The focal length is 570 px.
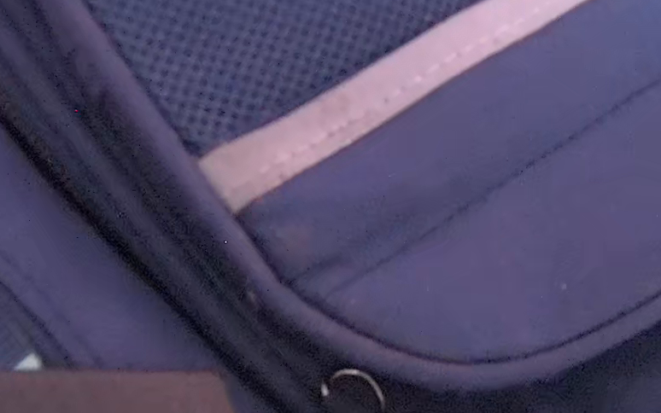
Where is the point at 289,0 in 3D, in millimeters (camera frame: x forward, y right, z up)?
(93, -6, 29)

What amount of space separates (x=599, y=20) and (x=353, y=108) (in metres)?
0.047

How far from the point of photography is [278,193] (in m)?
0.088

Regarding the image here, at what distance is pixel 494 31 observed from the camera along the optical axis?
95 mm

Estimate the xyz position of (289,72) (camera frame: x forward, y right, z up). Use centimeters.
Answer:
(9.0, -0.6, 1.8)

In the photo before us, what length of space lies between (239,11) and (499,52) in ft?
0.135

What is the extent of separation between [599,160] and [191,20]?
7.0 cm

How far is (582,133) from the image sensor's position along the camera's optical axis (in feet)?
0.324

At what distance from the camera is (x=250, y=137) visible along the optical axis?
0.291ft

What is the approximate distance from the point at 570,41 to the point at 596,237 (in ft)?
0.102

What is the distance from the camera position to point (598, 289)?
0.092 meters

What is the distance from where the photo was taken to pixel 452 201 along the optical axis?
92 millimetres

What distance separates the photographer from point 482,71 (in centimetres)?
9.4

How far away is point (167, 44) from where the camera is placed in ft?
0.295

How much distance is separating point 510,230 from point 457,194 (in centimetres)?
1.1

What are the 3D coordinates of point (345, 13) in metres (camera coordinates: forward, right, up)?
(0.093, 0.003, 0.027)

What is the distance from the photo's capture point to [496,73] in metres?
0.094
